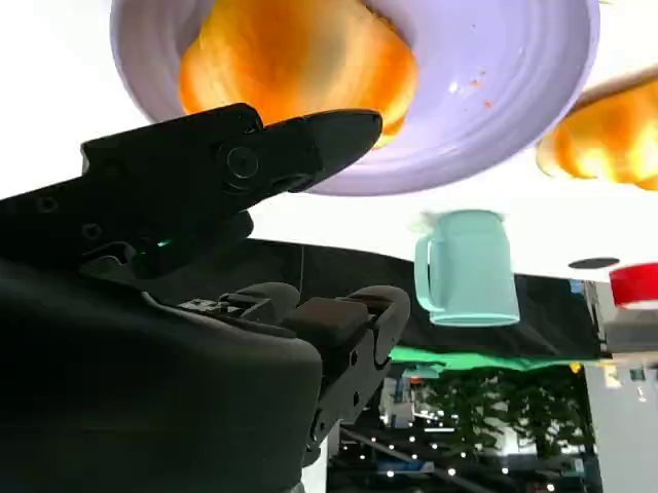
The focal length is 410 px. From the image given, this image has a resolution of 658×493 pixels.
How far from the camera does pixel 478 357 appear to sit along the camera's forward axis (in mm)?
896

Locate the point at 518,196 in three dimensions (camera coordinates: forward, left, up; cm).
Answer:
(33.0, -15.5, 4.4)

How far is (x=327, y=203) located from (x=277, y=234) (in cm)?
9.8

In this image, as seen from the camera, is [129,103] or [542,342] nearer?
[129,103]

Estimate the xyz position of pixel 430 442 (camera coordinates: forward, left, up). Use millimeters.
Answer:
(4786, -1204, -2301)

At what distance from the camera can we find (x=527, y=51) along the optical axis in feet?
0.553

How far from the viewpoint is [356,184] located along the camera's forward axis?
0.891 feet

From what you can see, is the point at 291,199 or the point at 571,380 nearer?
the point at 291,199

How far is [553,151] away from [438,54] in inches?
3.72

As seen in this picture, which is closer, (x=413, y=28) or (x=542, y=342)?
(x=413, y=28)

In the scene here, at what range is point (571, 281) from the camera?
2.868 ft

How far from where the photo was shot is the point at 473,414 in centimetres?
399.8

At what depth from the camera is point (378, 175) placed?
268 mm

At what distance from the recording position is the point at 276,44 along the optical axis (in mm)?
135

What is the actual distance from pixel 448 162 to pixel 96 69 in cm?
19.9

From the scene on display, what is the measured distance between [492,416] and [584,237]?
4.182 meters

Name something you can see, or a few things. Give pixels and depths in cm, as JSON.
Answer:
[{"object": "plate", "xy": [514, 92], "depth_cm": 19.3}, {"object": "bread", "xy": [299, 62], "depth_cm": 13.8}]

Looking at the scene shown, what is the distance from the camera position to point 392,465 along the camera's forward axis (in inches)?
189.79
